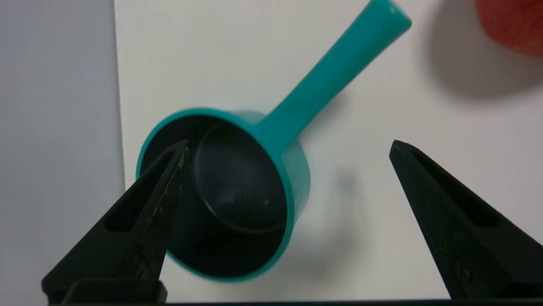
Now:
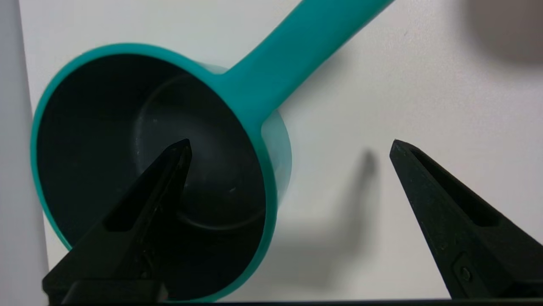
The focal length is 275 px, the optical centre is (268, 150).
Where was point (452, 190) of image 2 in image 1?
on the gripper
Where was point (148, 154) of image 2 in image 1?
[204, 179]
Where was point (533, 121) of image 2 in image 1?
[495, 138]
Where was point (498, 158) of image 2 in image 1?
[473, 168]
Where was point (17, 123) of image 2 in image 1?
[111, 161]
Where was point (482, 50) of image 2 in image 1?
[446, 88]
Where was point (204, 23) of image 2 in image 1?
[241, 83]
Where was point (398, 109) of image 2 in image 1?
[388, 135]
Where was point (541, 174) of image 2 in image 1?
[509, 179]
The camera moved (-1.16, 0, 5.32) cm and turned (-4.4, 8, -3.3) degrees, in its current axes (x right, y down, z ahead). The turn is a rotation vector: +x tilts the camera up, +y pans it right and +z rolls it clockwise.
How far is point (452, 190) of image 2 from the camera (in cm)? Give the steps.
Same point in image 1: it moves with the camera, so can't triangulate
Estimated depth ≈ 8.9 cm
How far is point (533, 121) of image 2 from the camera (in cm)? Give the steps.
Same point in image 1: (495, 138)
Lens distortion: small
Without the rotation = (495, 138) rotated by (4.4, -8, 3.3) degrees = (438, 130)
Shift in x = 438 − 533 = -95 px
Pixels from centre = 438 − 268 = 170 px
Depth = (focal length × move right − pixels from centre × move ahead) ÷ shift = (275 × (-1.16) − 170 × 5.32) ÷ (-95) = (-319 − 904.4) ÷ (-95) = -1223.4 ÷ (-95) = 12.9 cm
